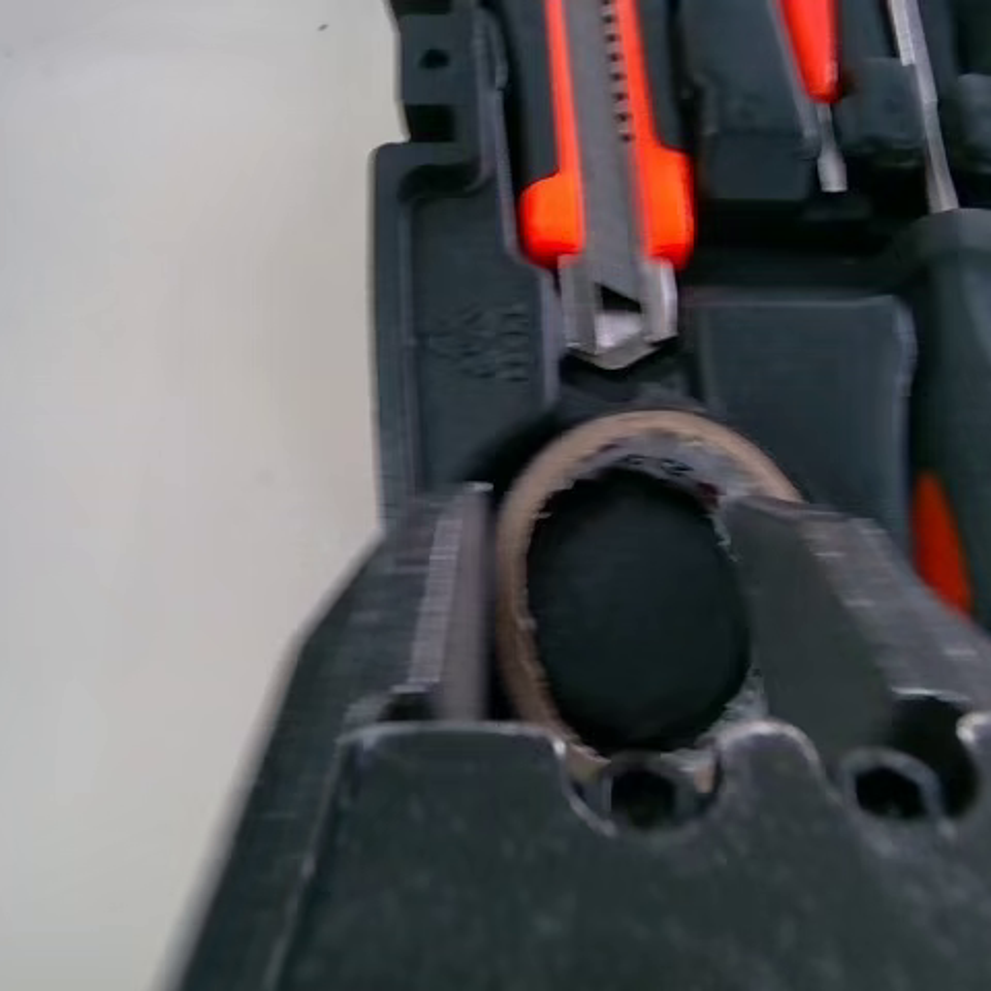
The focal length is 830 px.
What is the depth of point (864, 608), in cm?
6.7
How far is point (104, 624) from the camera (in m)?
0.118
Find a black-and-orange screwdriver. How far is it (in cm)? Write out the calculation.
Pixel: (605, 205)
Edge pixels: (521, 188), (690, 171)
Apparent span = √((690 - 521)² + (188 - 171)²) = 170 px
Actual span ≈ 2.6 cm
Depth = focal length · actual span / apparent span = 830 · 2.6 / 170 = 12.7 cm
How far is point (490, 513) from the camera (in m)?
0.099
